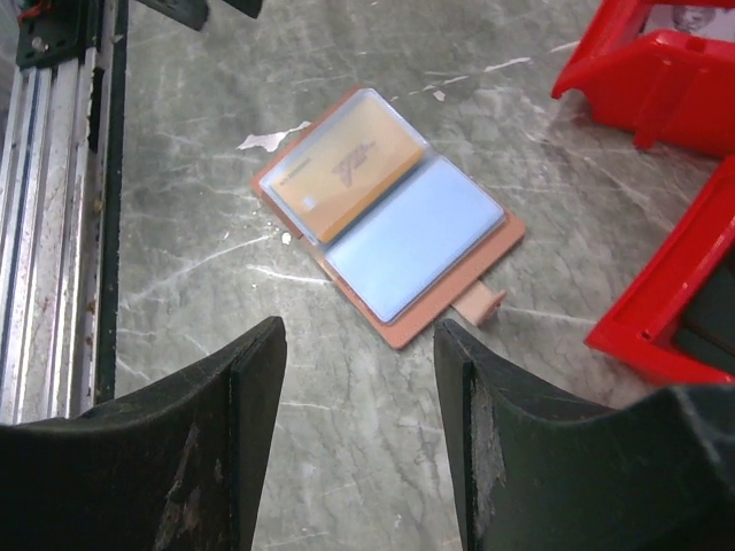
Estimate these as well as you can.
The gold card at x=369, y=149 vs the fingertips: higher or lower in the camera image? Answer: The gold card at x=369, y=149 is higher in the camera image.
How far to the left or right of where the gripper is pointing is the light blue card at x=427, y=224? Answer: Approximately 3 cm right.
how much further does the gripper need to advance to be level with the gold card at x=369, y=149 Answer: Approximately 16 cm.
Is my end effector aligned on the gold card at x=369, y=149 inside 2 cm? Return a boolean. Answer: False
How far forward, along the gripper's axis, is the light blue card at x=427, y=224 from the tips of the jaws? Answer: Around 11 cm forward.
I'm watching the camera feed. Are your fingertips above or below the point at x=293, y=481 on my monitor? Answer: The fingertips appear above the point at x=293, y=481 in the picture.
